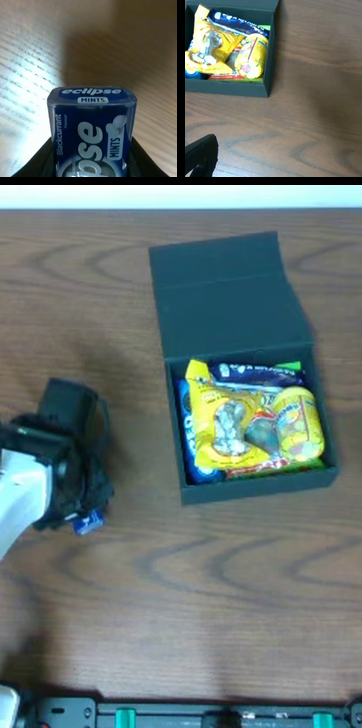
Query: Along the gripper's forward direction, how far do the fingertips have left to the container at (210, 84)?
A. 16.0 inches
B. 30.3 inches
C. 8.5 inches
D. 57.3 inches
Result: C
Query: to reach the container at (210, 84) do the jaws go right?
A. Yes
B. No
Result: B
